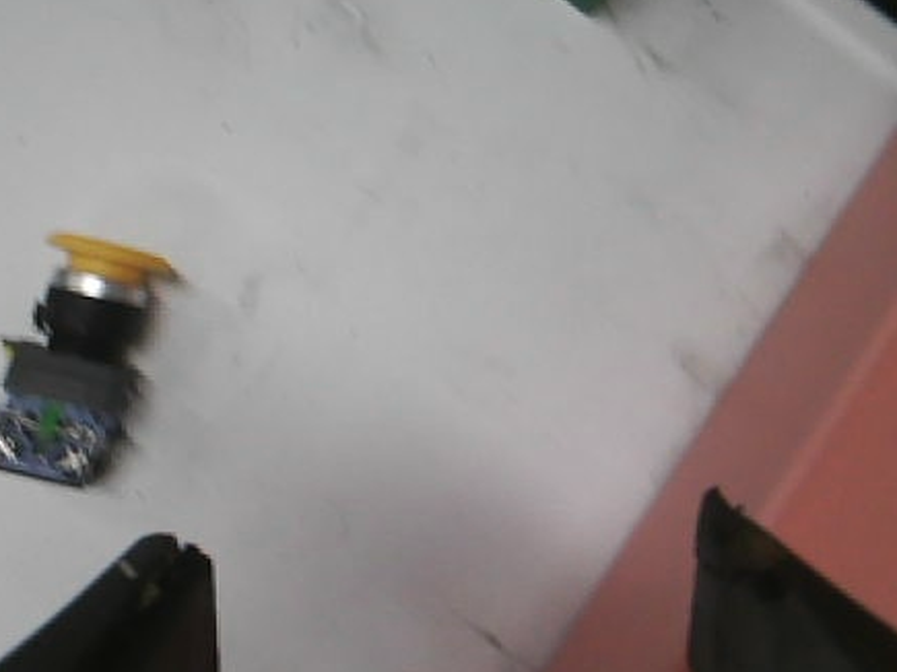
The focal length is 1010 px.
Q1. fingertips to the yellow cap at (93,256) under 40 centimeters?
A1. yep

